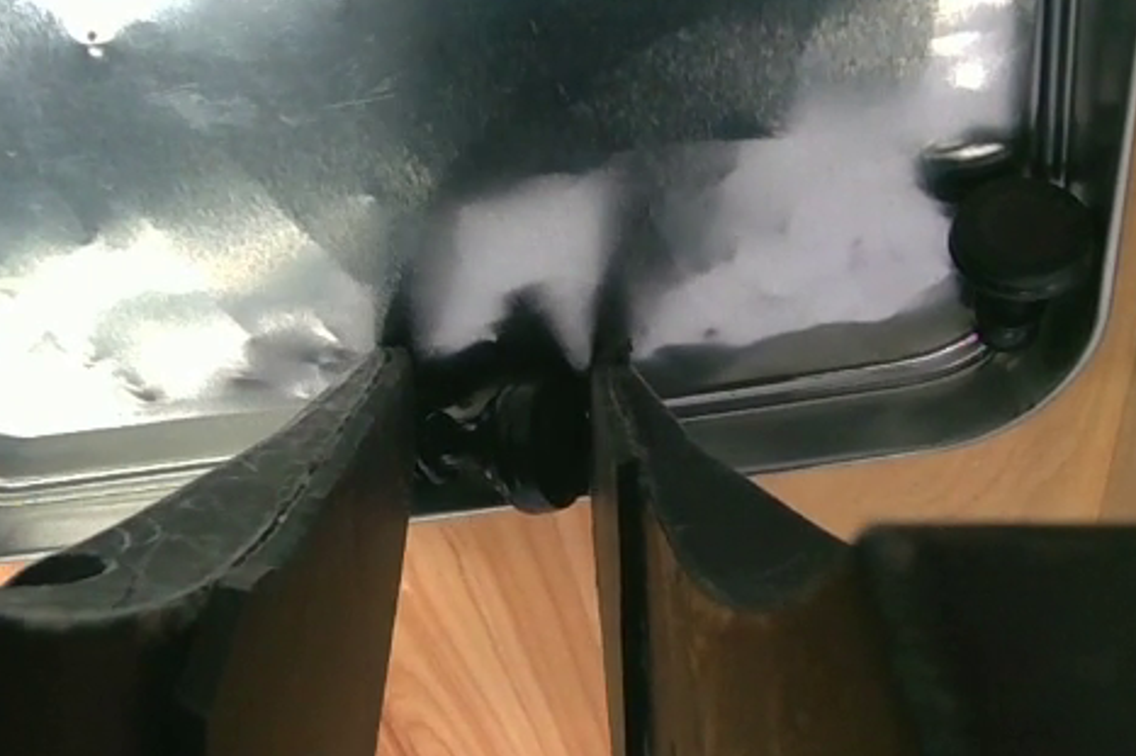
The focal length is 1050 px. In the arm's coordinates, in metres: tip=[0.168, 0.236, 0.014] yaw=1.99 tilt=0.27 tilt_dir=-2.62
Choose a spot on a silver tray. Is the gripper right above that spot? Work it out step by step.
Silver tray: at (130, 23)
Going straight down, the gripper lands at: (497, 375)
Offset right in the picture ≈ -0.039 m
Offset up in the picture ≈ 0.055 m
Picture right, in the arm's axes = (cos(yaw), sin(yaw)) = (cos(1.99), sin(1.99)) = (-0.407, 0.913)
Picture up, in the arm's axes = (-sin(yaw), cos(yaw)) = (-0.913, -0.407)
Move = offset right × picture right + offset up × picture up = -0.039 × (-0.407, 0.913) + 0.055 × (-0.913, -0.407) = (-0.034, -0.058) m
New position = tip + move = (0.168, 0.236) + (-0.034, -0.058) = (0.134, 0.178) m
Length of the move = √((-0.034)² + (-0.058)²) = 0.067 m
Lined up (within 0.02 m)? 0.067 ≥ 0.02, so no
